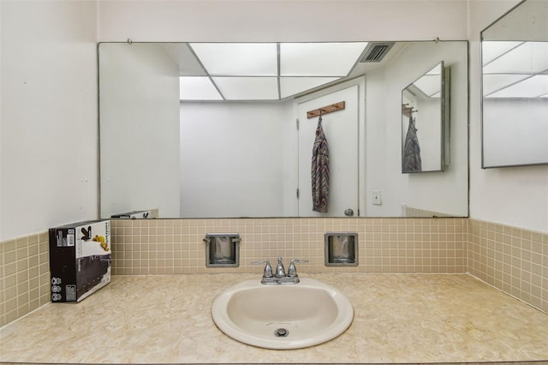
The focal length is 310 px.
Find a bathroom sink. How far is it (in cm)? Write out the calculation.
Position in the image: (282, 314)
Endpoints: (211, 314), (352, 314)
Apparent size = 352 - 211 = 141 px
Physical size ≈ 51.1 cm
Depth = focal length * physical size / apparent size = 310 * 51.1 / 141 = 112.3 cm
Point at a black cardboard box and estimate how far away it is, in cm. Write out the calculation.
Position in the image: (80, 260)
Endpoints: (66, 301), (92, 220)
Apparent size = sqrt((92 - 66)^2 + (301 - 220)^2) = 85 px
Physical size ≈ 28.9 cm
Depth = focal length * physical size / apparent size = 310 * 28.9 / 85 = 105.4 cm
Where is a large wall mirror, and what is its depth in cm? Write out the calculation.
Position in the image: (271, 128)
Endpoints: (101, 126), (466, 131)
Apparent size = sqrt((466 - 101)^2 + (131 - 126)^2) = 365 px
Physical size ≈ 156.3 cm
Depth = focal length * physical size / apparent size = 310 * 156.3 / 365 = 132.7 cm
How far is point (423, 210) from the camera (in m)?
1.312
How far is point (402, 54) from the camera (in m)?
1.313
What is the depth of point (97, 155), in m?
1.296
